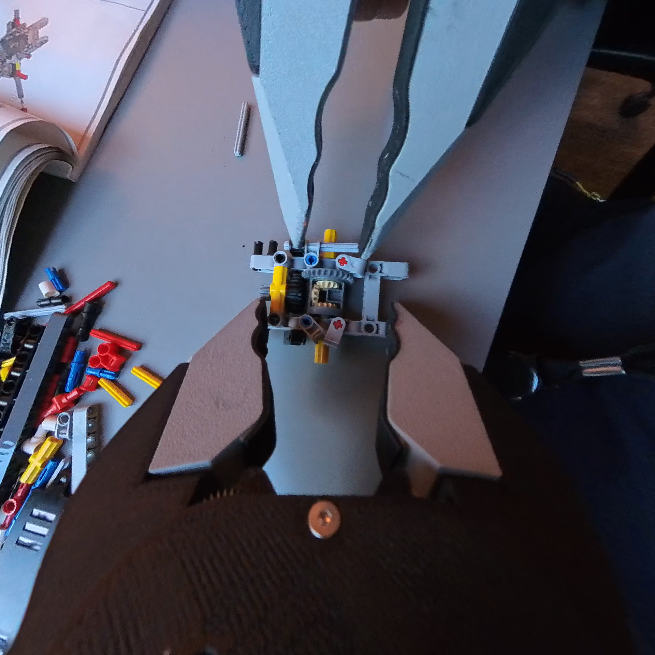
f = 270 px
range to pixel x=158, y=396: 79mm
the lone grey axle at x=242, y=129 to the yellow connector at x=278, y=287 straight line: 123mm
sensor-to-small grey gear assembly at x=320, y=294 distance: 146mm
closest between the yellow connector at x=278, y=287 and pixel x=83, y=128: the yellow connector at x=278, y=287
distance camera to the open instruction booklet at x=53, y=88: 195mm
